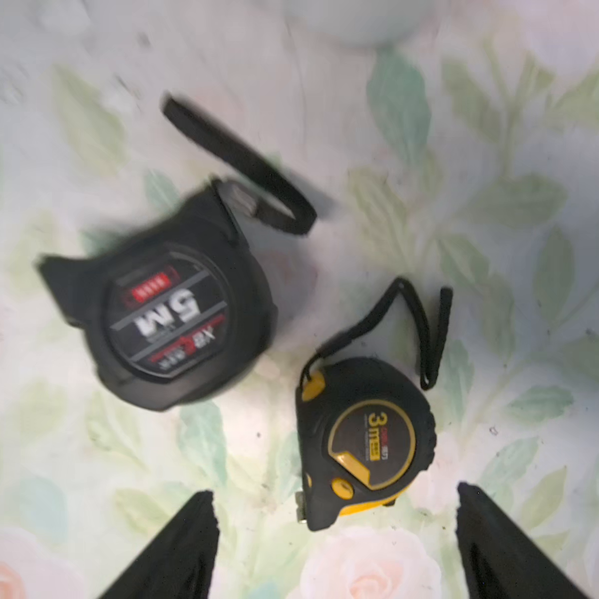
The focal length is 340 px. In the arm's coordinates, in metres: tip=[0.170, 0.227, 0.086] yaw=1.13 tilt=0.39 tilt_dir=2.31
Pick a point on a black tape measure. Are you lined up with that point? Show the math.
Black tape measure: at (365, 419)
Going straight down, the gripper lands at: (313, 428)
Offset right in the image ≈ 0.022 m
Offset up in the image ≈ 0.004 m
Image right, in the arm's axes = (cos(yaw), sin(yaw)) = (cos(1.13), sin(1.13)) = (0.427, 0.904)
Image up, in the arm's axes = (-sin(yaw), cos(yaw)) = (-0.904, 0.427)
Move = offset right · image right + offset up · image up = 0.022 · (0.427, 0.904) + 0.004 · (-0.904, 0.427) = (0.006, 0.022) m
Target = tip + move = (0.170, 0.227) + (0.006, 0.022) = (0.176, 0.249) m
Distance to move = √(0.006² + 0.022²) = 0.023 m
Lined up (within 0.02 m)? 0.023 ≥ 0.02, so no
